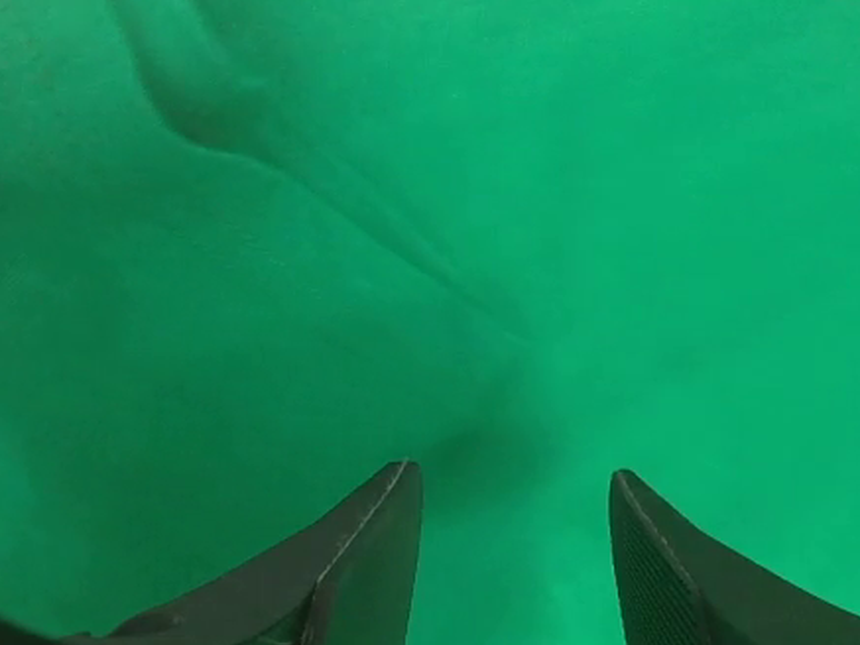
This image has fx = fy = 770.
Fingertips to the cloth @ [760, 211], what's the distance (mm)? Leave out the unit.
85

